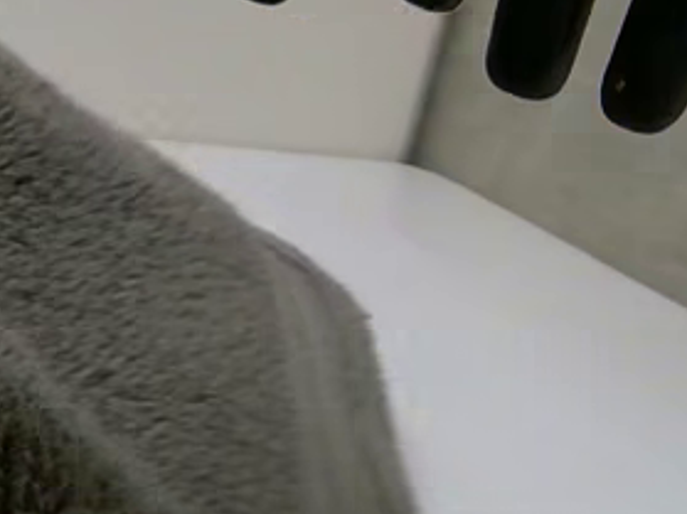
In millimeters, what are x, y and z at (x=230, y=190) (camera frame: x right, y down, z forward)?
(-76, -44, 645)

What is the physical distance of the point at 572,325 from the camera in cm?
55.4

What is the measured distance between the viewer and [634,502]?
37.0cm

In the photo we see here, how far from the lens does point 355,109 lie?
32.76 inches

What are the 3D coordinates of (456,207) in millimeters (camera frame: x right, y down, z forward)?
(85, -37, 752)

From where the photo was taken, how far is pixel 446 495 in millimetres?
338

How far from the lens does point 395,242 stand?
24.49 inches

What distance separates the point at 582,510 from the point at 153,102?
0.490 meters

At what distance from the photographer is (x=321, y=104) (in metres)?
0.813

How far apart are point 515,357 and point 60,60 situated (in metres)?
0.395

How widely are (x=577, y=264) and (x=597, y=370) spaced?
201 millimetres

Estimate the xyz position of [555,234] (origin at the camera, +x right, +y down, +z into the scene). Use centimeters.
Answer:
(15.9, -1.6, 74.9)

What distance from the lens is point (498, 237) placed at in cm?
70.1

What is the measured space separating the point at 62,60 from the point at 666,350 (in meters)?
0.444

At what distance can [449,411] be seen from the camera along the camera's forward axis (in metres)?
0.403

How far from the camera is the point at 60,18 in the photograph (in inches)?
26.33

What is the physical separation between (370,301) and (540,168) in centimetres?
30.6
